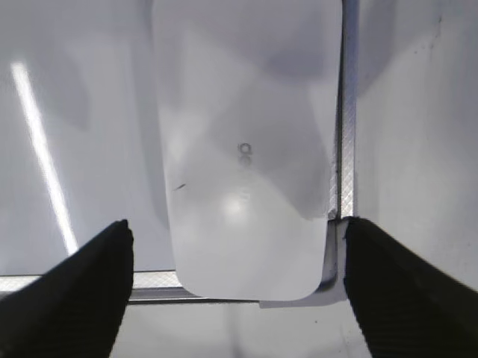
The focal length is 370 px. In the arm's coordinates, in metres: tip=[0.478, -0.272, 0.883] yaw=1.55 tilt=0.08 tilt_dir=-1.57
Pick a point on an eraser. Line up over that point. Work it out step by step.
Eraser: at (246, 149)
Where the gripper would land: (241, 201)
Gap right in the image ≈ 0.002 m
Gap up in the image ≈ 0.022 m
Image right, in the arm's axes = (cos(yaw), sin(yaw)) = (cos(1.55), sin(1.55)) = (0.021, 1.000)
Image up, in the arm's axes = (-sin(yaw), cos(yaw)) = (-1.000, 0.021)
Move = gap right * image right + gap up * image up = 0.002 * (0.021, 1.000) + 0.022 * (-1.000, 0.021) = (-0.022, 0.002) m
New position = tip + move = (0.478, -0.272) + (-0.022, 0.002) = (0.456, -0.270) m
Distance to move = sqrt((-0.022)^2 + 0.002^2) = 0.022 m
Lined up already (within 0.02 m)? 0.022 >= 0.02, so no
